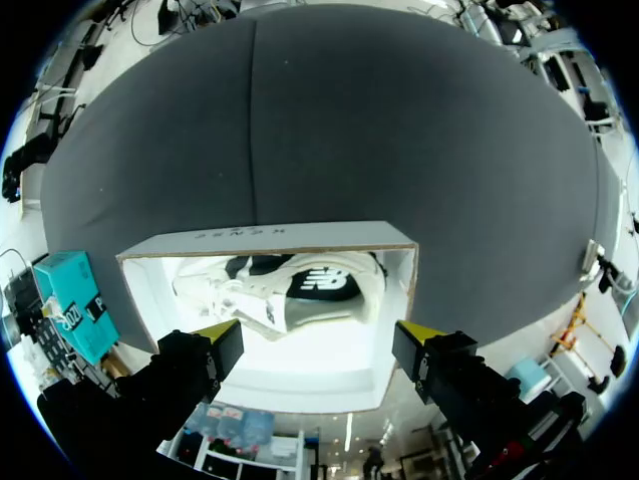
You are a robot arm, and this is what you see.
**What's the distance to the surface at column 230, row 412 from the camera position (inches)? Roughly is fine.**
58 inches.

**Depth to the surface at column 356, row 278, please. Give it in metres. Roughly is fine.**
0.19 metres.

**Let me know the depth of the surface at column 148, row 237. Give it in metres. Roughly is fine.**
0.29 metres.

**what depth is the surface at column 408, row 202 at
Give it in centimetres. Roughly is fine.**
27 centimetres.

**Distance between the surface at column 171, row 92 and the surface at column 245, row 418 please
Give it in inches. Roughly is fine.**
95 inches.

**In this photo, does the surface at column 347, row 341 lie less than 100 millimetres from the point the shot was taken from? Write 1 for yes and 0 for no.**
0

